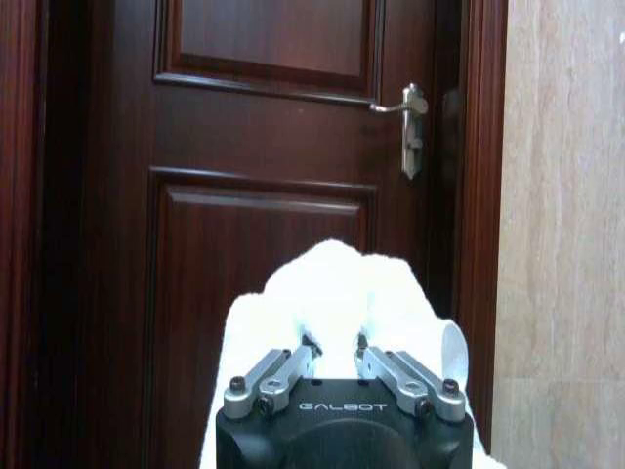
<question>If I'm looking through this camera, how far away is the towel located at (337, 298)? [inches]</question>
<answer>7.9 in</answer>
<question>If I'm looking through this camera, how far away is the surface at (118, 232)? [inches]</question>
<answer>23.8 in</answer>
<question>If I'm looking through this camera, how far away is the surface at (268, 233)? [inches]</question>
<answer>25.3 in</answer>
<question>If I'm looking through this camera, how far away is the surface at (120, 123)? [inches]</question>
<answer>23.9 in</answer>
